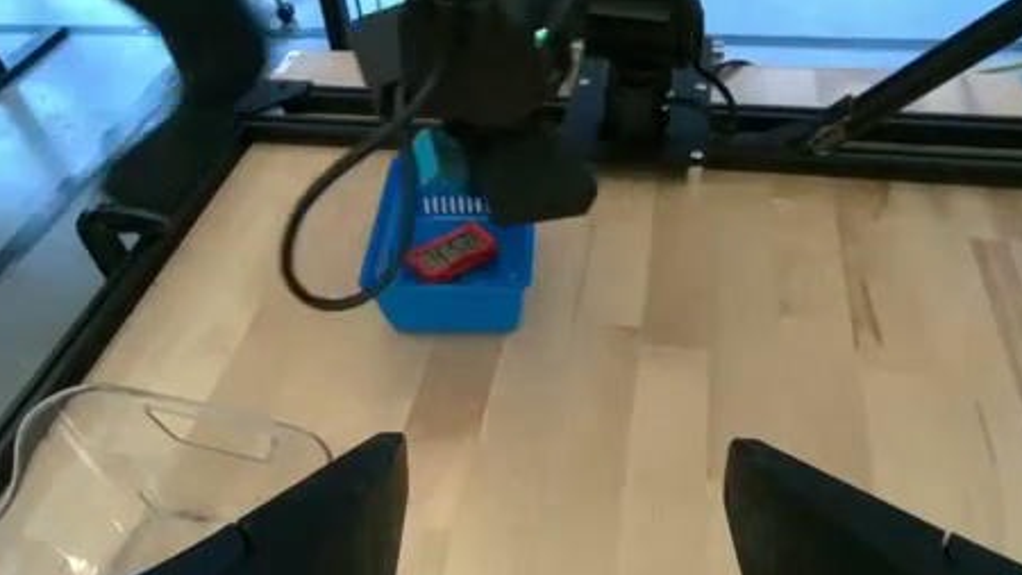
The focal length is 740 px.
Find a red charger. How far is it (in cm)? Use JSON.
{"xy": [459, 251], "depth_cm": 55.7}
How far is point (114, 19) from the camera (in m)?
2.902
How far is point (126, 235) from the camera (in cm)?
60.7
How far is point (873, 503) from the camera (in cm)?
8.2
